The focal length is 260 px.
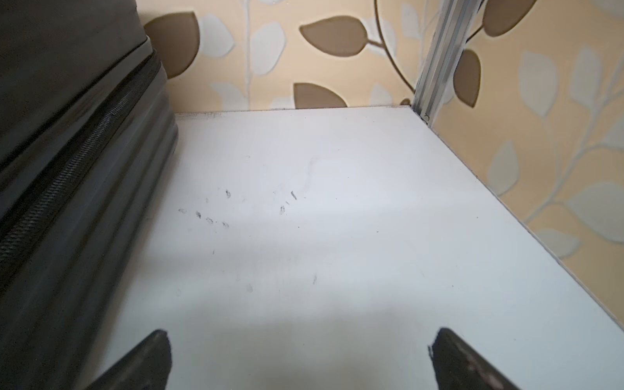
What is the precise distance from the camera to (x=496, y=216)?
0.294 metres

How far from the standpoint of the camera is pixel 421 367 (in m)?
0.180

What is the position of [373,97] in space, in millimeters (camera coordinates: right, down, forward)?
(110, -164, 488)

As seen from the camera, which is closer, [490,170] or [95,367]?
[95,367]

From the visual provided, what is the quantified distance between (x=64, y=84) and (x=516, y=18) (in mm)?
484

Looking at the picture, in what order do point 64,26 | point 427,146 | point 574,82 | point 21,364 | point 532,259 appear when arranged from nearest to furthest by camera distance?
point 21,364 < point 64,26 < point 532,259 < point 574,82 < point 427,146

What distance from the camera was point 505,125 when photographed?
0.382m

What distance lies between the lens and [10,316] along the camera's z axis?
103mm

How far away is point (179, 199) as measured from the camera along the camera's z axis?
27.3 cm

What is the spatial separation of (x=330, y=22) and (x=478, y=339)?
16.19 inches

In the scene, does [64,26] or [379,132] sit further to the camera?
[379,132]

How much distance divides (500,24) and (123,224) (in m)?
0.506

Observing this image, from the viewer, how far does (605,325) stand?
0.216 meters

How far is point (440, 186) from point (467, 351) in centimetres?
26.8

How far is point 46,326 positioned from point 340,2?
0.459 metres

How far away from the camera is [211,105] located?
17.09 inches

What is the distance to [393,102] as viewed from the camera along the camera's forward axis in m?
0.502

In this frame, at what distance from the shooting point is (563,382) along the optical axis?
18.3 cm

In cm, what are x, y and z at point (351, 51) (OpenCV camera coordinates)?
(6.2, -21.7, 43.5)

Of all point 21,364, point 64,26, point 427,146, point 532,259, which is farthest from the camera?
point 427,146

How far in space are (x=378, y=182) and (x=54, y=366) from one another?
0.307 metres

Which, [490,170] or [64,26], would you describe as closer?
[64,26]

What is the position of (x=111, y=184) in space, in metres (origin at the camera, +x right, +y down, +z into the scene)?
(-0.146, -0.007, 0.179)
